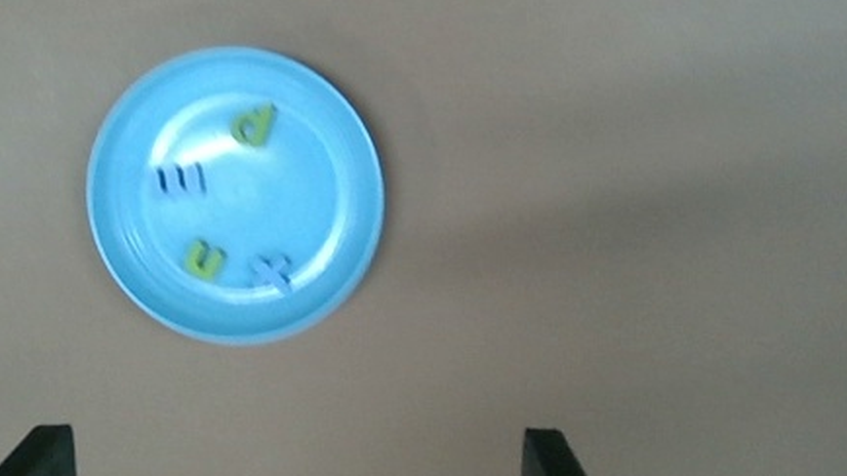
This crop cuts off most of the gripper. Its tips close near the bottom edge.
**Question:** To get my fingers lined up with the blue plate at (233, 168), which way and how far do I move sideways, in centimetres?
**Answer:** Just about 6.9 cm left.

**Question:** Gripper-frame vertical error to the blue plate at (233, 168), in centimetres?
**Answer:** You'd move 4.2 cm up.

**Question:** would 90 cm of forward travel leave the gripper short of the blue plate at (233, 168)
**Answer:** no

